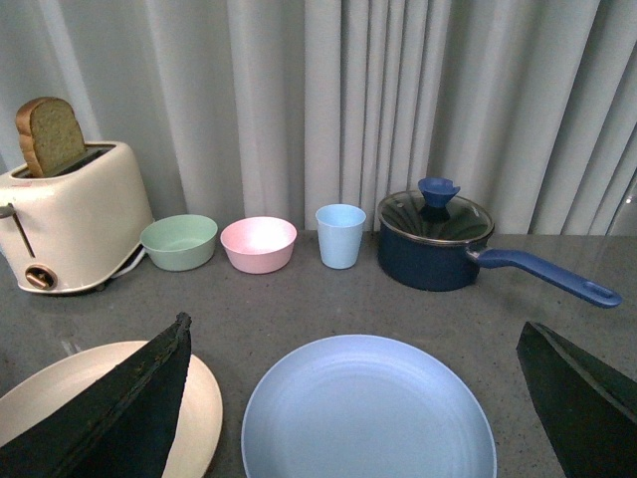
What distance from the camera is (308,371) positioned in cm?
42.3

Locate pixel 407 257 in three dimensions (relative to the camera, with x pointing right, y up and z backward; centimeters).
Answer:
(12.4, -1.9, -55.4)

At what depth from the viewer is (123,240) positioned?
60.2cm

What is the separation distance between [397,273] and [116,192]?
0.433 m

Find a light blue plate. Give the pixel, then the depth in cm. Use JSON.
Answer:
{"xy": [368, 419], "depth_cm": 38.5}

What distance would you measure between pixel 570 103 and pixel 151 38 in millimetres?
630

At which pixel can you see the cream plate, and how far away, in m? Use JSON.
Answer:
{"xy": [204, 412], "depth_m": 0.374}

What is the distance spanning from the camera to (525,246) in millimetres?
681

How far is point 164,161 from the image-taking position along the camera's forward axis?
2.316 feet

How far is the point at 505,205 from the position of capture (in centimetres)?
70.5

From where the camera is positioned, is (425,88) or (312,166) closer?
(425,88)

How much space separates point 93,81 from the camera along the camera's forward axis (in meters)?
0.599

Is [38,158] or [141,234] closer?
[38,158]

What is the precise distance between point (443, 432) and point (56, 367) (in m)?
0.392

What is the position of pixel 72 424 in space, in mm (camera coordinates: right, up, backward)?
(-40, -29, -64)

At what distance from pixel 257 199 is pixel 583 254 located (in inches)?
21.96

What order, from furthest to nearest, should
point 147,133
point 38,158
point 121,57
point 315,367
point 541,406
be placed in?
point 147,133 → point 121,57 → point 38,158 → point 315,367 → point 541,406

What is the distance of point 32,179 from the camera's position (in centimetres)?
49.8

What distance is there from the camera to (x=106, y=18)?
1.894 feet
